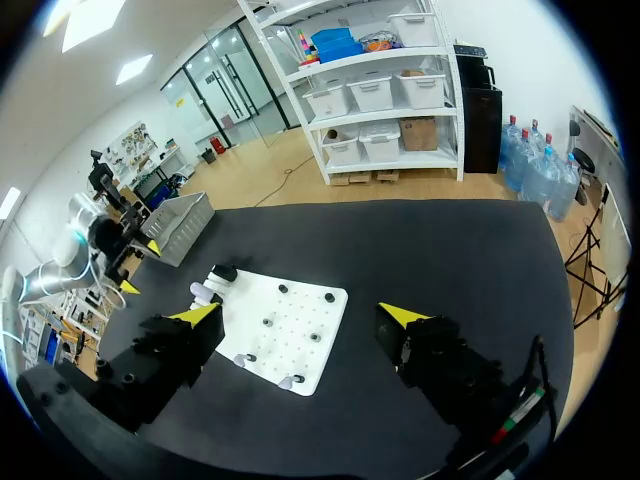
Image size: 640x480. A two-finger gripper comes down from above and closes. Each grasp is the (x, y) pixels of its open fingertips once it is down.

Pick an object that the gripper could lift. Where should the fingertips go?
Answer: [[232, 360], [268, 361]]

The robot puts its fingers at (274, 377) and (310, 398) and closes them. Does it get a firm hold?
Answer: Yes

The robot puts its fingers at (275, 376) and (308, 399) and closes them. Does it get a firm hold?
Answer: Yes

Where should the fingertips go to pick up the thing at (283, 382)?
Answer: [[277, 372], [311, 396]]

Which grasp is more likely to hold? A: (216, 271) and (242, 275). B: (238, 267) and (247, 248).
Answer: A

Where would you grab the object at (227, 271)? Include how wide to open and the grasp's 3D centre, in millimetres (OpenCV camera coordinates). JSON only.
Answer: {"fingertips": [[226, 290], [235, 263]], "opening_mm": 61, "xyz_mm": [-147, 84, 383]}

